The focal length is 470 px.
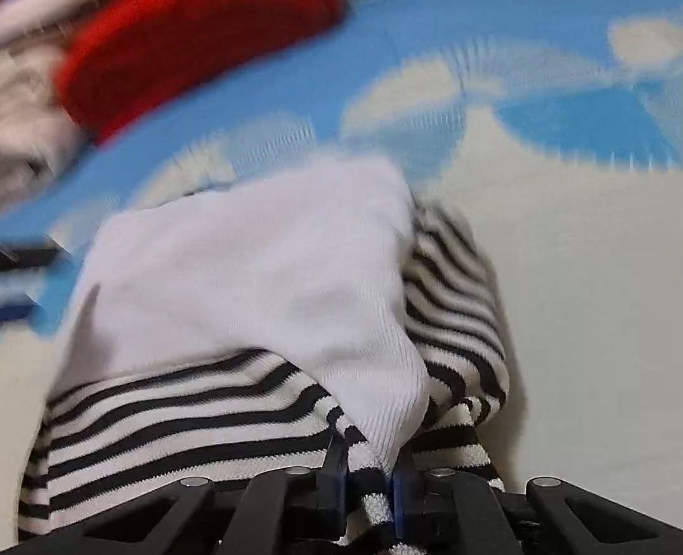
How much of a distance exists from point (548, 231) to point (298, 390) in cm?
18.6

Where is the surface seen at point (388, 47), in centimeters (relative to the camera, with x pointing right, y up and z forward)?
(6.0, 32.1, 60.5)

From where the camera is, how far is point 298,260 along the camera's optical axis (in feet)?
0.646

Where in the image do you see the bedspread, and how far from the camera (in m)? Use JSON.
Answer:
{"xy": [660, 295], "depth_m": 0.204}

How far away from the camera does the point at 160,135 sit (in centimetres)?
75.6

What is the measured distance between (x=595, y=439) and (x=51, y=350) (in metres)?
0.492

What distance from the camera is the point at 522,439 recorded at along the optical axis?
0.187m

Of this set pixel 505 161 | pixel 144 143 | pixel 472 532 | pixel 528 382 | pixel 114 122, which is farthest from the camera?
pixel 114 122

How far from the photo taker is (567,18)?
49.2 cm

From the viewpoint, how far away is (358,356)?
0.155 m

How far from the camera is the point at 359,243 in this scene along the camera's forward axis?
0.191m

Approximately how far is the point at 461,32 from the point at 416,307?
1.722ft

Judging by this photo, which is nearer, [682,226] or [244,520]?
[244,520]

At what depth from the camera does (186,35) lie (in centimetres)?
74.9

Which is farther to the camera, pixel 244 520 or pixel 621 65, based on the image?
pixel 621 65

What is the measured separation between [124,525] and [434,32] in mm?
667

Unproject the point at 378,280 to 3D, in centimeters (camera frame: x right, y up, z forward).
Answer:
(1.3, -0.1, 17.3)

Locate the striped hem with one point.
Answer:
[370, 484]

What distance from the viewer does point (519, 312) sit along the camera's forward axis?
234mm
